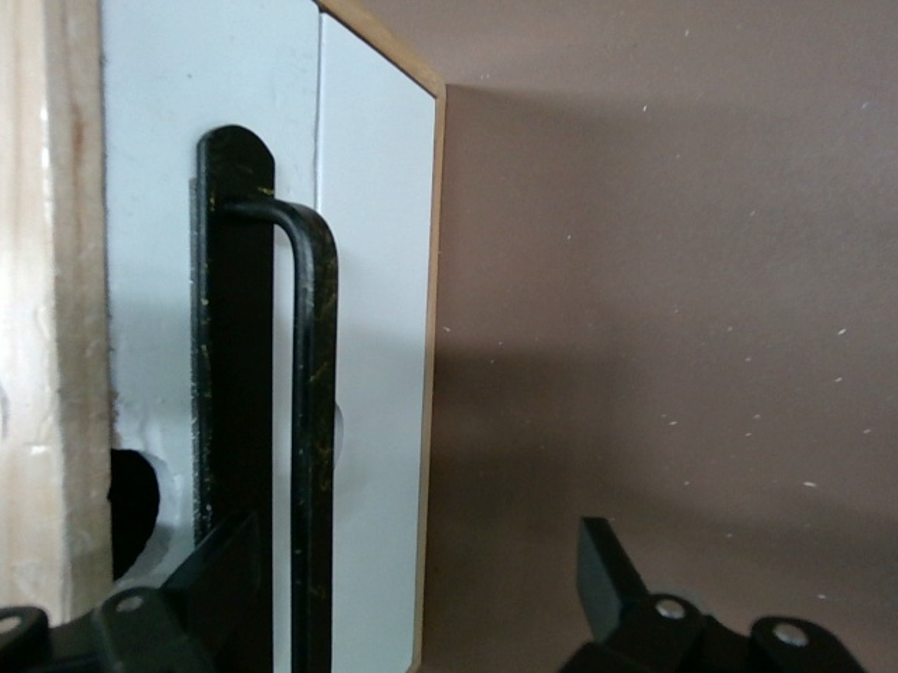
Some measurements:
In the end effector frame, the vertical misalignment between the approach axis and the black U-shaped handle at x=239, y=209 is 100 mm up.
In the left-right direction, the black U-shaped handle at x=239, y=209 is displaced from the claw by 49 mm left.
